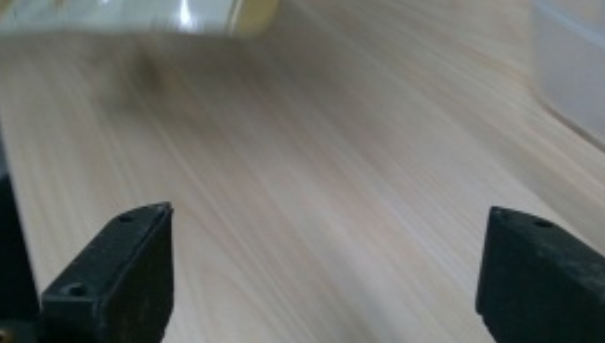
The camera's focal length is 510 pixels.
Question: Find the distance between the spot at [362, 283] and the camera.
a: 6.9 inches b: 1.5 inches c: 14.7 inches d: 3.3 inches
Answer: a

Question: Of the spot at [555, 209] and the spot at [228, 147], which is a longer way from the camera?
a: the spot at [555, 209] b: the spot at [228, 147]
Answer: b

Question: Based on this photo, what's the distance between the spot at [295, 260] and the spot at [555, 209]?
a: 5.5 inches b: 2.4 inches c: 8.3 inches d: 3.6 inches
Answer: d

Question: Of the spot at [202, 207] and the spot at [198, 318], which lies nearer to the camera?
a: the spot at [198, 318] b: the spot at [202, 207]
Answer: a

